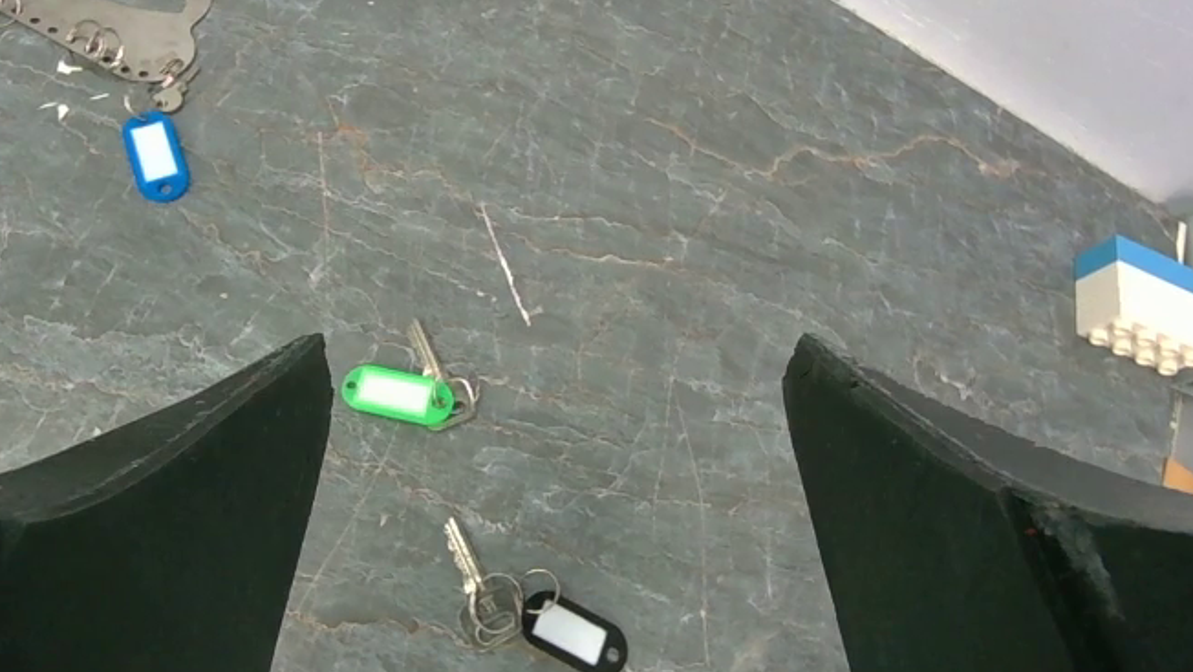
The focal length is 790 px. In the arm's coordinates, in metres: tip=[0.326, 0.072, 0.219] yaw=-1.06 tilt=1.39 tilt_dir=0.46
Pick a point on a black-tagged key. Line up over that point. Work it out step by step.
Black-tagged key: at (566, 628)
Spot straight below the gripper: (429, 532)
Offset right in the picture: about 0.058 m
Offset up in the picture: about -0.036 m
Picture right, in the arm's axes = (cos(yaw), sin(yaw)) = (cos(-1.06), sin(-1.06)) = (0.489, -0.872)
Picture up, in the arm's axes = (-sin(yaw), cos(yaw)) = (0.872, 0.489)
Move = offset right * picture right + offset up * picture up = 0.058 * (0.489, -0.872) + (-0.036) * (0.872, 0.489) = (-0.003, -0.068) m
Target = tip + move = (0.326, 0.072) + (-0.003, -0.068) = (0.323, 0.004) m
Length of the move = sqrt((-0.003)^2 + (-0.068)^2) = 0.068 m
Lined up before the move (within 0.02 m)? 0.068 >= 0.02, so no
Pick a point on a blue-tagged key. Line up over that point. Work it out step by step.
Blue-tagged key: at (156, 158)
Spot straight below the gripper: (429, 532)
Offset right in the picture: about -0.139 m
Offset up in the picture: about 0.158 m
Picture right, in the arm's axes = (cos(yaw), sin(yaw)) = (cos(-1.06), sin(-1.06)) = (0.489, -0.872)
Picture up, in the arm's axes = (-sin(yaw), cos(yaw)) = (0.872, 0.489)
Move = offset right * picture right + offset up * picture up = -0.139 * (0.489, -0.872) + 0.158 * (0.872, 0.489) = (0.070, 0.198) m
Target = tip + move = (0.326, 0.072) + (0.070, 0.198) = (0.396, 0.270) m
Length of the move = sqrt(0.070^2 + 0.198^2) = 0.210 m
Lined up before the move (within 0.02 m)? 0.210 >= 0.02, so no
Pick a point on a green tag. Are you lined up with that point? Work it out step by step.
Green tag: at (394, 394)
Spot straight below the gripper: (429, 532)
Offset right in the picture: about -0.020 m
Offset up in the picture: about 0.055 m
Picture right, in the arm's axes = (cos(yaw), sin(yaw)) = (cos(-1.06), sin(-1.06)) = (0.489, -0.872)
Picture up, in the arm's axes = (-sin(yaw), cos(yaw)) = (0.872, 0.489)
Move = offset right * picture right + offset up * picture up = -0.020 * (0.489, -0.872) + 0.055 * (0.872, 0.489) = (0.038, 0.044) m
Target = tip + move = (0.326, 0.072) + (0.038, 0.044) = (0.364, 0.116) m
Length of the move = sqrt(0.038^2 + 0.044^2) = 0.058 m
Lined up (within 0.02 m)? 0.058 >= 0.02, so no
